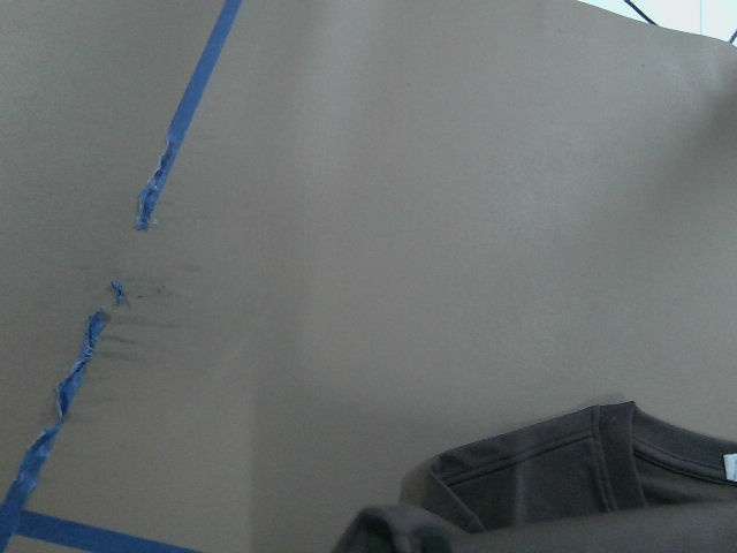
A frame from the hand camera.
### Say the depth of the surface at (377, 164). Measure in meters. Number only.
0.321

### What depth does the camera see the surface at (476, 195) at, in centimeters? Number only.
32.5

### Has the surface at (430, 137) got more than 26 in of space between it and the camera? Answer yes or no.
no

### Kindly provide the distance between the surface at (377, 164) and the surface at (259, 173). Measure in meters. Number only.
0.069

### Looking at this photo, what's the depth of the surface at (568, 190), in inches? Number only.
13.2

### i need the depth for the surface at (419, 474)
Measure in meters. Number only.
0.267

